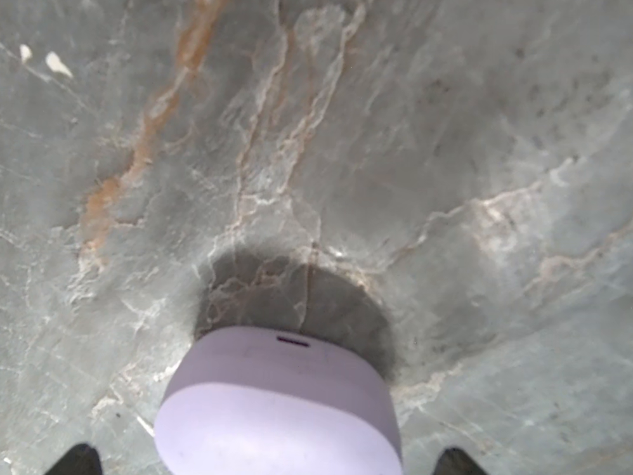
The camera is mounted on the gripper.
- the lilac charging case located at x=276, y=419 vertical displacement from TCP boresight, wrist camera: Up 1.0 cm.
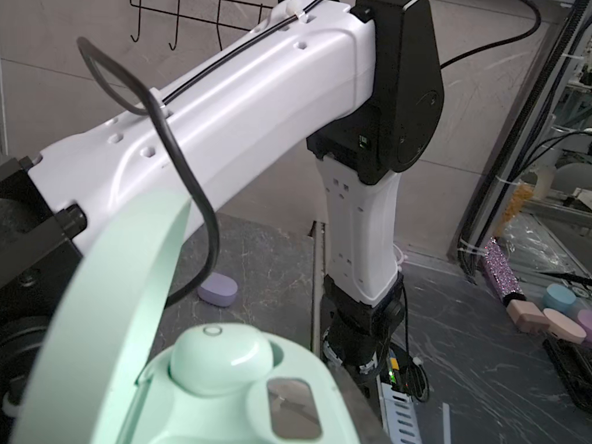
- the lid located at x=91, y=359 vertical displacement from TCP boresight, wrist camera: Up 3.0 cm.
